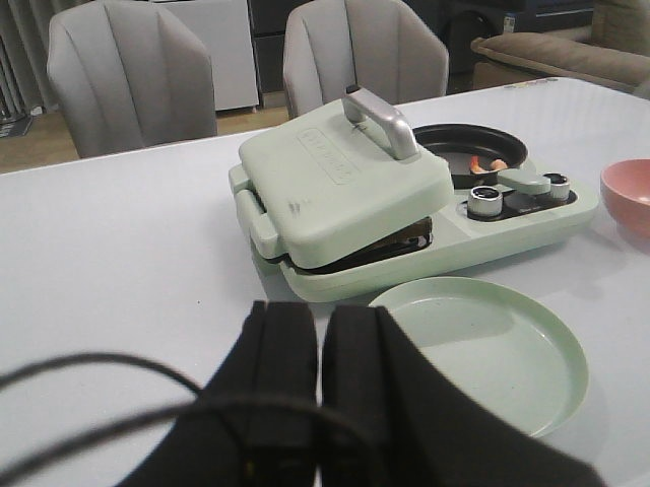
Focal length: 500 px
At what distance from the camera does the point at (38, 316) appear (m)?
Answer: 0.510 m
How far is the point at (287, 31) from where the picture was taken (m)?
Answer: 1.375 m
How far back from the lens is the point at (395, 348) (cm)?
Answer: 9.3 cm
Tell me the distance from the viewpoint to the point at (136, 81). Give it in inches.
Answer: 65.2 in
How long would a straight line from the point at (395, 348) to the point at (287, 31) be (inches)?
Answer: 55.0 in
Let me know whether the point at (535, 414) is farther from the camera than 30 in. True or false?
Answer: False
